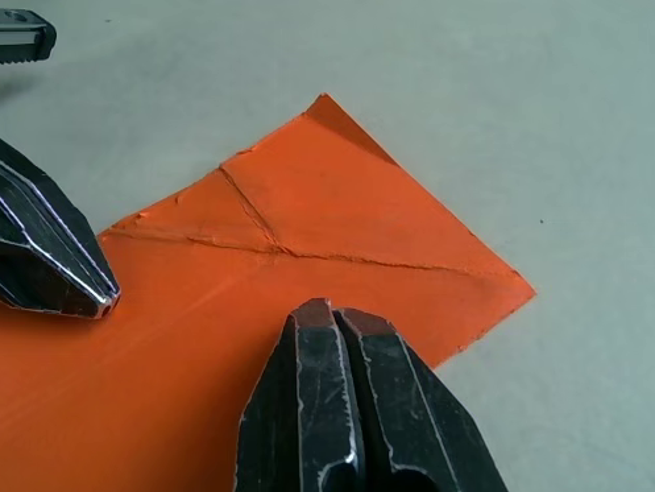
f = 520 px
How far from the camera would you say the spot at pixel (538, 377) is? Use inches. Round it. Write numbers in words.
four inches
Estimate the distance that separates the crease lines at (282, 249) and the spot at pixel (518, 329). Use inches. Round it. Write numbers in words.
two inches
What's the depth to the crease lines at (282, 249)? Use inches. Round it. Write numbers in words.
five inches
